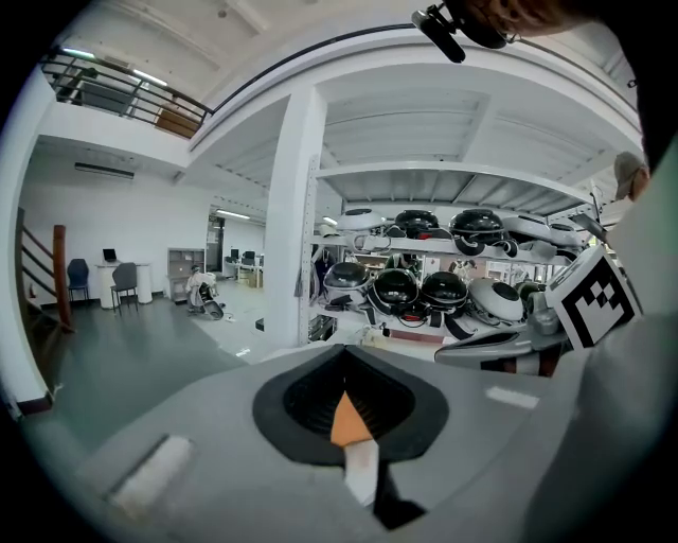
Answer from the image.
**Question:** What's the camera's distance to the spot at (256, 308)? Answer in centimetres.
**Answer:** around 341.8 centimetres

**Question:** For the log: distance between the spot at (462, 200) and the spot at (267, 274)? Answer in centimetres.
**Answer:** around 157.8 centimetres

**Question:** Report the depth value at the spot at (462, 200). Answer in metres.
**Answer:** around 1.062 metres

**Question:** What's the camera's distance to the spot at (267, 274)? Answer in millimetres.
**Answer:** around 963 millimetres

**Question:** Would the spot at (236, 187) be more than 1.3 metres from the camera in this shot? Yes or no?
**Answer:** yes

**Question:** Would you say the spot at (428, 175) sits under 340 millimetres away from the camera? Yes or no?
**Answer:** no

